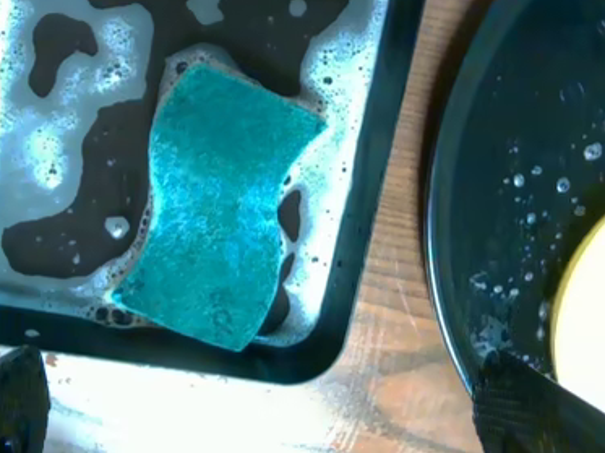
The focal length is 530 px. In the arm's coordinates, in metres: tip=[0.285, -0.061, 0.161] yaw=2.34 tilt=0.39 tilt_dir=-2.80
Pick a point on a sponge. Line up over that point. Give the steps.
Sponge: at (223, 207)
Going straight down, the gripper lands at: (207, 234)
Gap right in the image ≈ 0.006 m
Gap up in the image ≈ 0.012 m
Image right, in the arm's axes = (cos(yaw), sin(yaw)) = (cos(2.34), sin(2.34)) = (-0.696, 0.718)
Image up, in the arm's axes = (-sin(yaw), cos(yaw)) = (-0.718, -0.696)
Move = gap right * image right + gap up * image up = 0.006 * (-0.696, 0.718) + 0.012 * (-0.718, -0.696) = (-0.013, -0.004) m
Target = tip + move = (0.285, -0.061) + (-0.013, -0.004) = (0.272, -0.065) m
Length of the move = sqrt((-0.013)^2 + (-0.004)^2) = 0.014 m
Lined up already (within 0.02 m)? 0.014 < 0.02, so yes
